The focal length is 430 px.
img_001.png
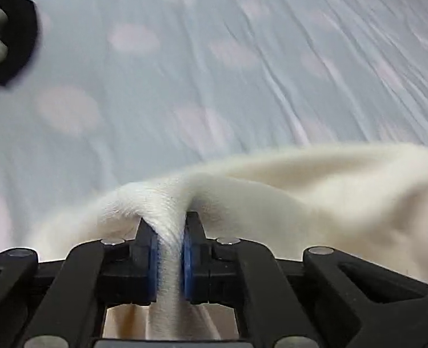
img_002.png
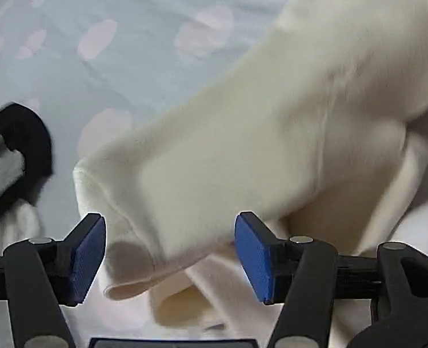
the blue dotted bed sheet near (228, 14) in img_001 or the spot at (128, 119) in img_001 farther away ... The blue dotted bed sheet near (228, 14) in img_001
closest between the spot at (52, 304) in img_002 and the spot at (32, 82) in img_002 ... The spot at (52, 304) in img_002
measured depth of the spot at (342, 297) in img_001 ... 80mm
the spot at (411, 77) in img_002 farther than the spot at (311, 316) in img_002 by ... 139mm
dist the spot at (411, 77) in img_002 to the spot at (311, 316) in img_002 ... 183mm
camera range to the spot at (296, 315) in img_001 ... 75mm
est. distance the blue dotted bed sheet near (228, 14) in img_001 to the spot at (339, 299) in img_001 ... 677mm
